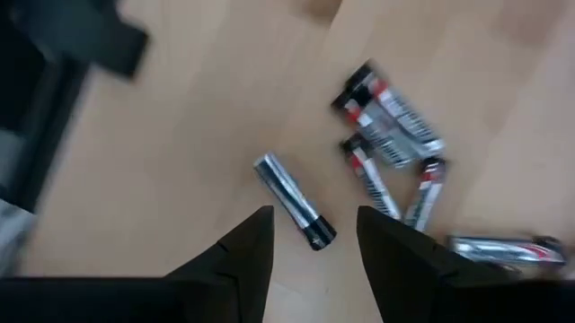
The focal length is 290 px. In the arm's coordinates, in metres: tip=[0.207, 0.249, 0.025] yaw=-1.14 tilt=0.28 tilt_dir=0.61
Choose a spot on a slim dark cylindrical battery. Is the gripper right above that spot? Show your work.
Slim dark cylindrical battery: at (314, 225)
Where the gripper would land: (314, 194)
Offset right in the image ≈ 0.000 m
Offset up in the image ≈ -0.013 m
Image right, in the arm's axes = (cos(yaw), sin(yaw)) = (cos(-1.14), sin(-1.14)) = (0.418, -0.909)
Image up, in the arm's axes = (-sin(yaw), cos(yaw)) = (0.909, 0.418)
Move = offset right · image right + offset up · image up = 0.000 · (0.418, -0.909) + (-0.013) · (0.909, 0.418) = (-0.012, -0.005) m
New position = tip + move = (0.207, 0.249) + (-0.012, -0.005) = (0.195, 0.244) m
Distance to move = √((-0.012)² + (-0.005)²) = 0.013 m
Lined up (within 0.02 m)? 0.013 < 0.02, so yes
